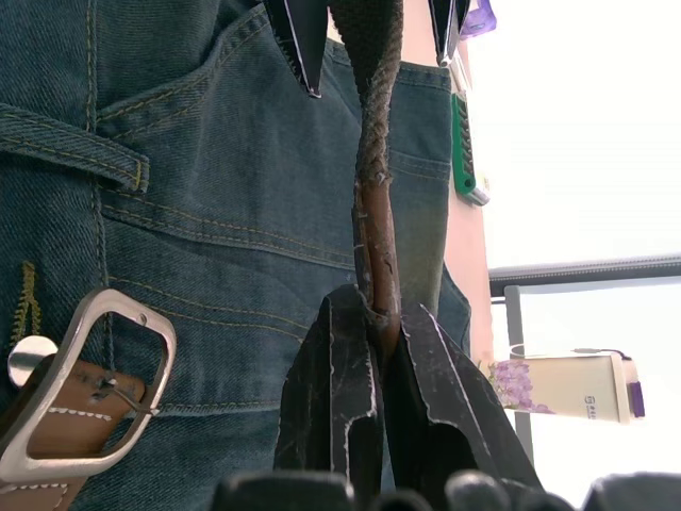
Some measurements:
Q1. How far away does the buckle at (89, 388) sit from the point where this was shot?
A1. Approximately 116 mm.

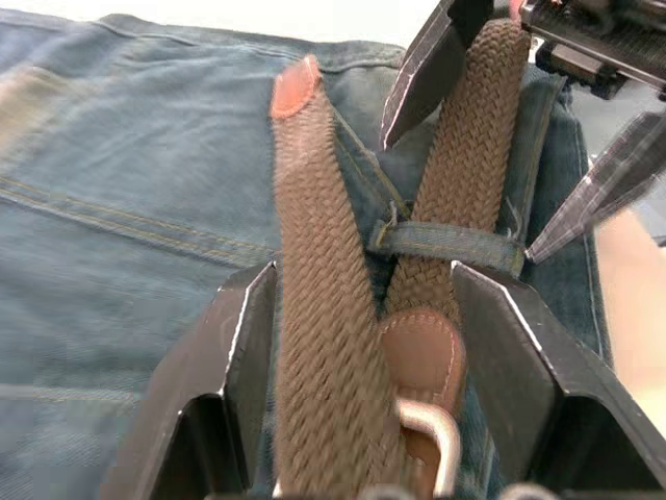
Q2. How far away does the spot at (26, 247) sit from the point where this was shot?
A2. Approximately 168 mm.

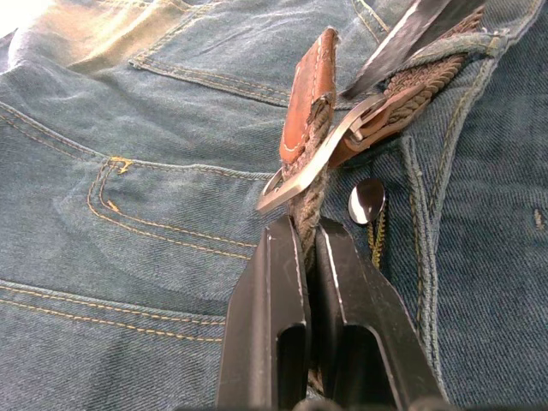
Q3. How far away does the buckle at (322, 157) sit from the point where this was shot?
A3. Approximately 86 mm.

